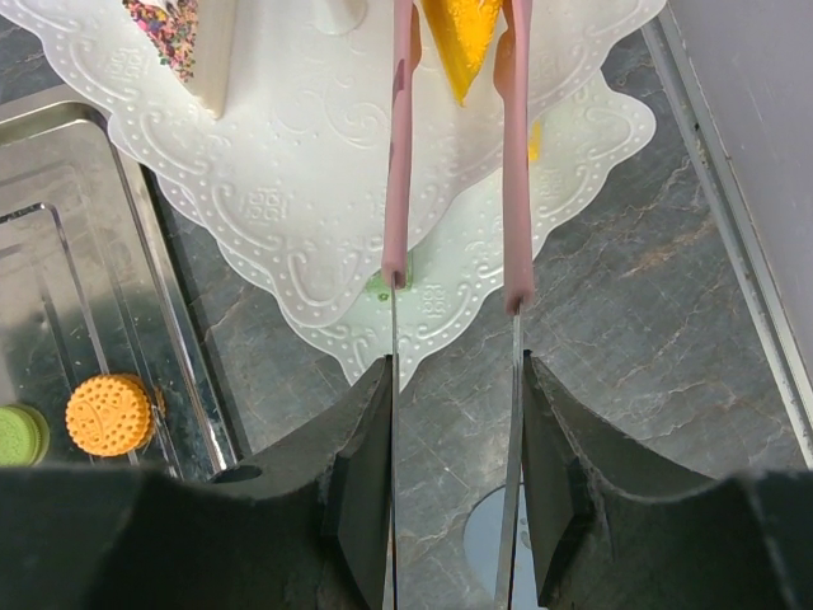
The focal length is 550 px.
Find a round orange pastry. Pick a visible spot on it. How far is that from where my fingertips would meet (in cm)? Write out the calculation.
Where the fingertips would meet: at (460, 368), depth ≈ 15.0 cm
Round orange pastry: at (107, 413), depth ≈ 32.9 cm
Ahead = object depth - fingertip depth = 32.9 - 15.0 = 17.9 cm
Right of the fingertips ≈ -21.5 cm
Down from the fingertips ≈ 4.8 cm
Distance = √(ahead² + right² + down²) = √(17.9² + (-21.5)² + 4.8²) = 28.4 cm
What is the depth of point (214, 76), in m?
0.20
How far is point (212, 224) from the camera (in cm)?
19.9
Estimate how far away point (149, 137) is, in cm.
20.1
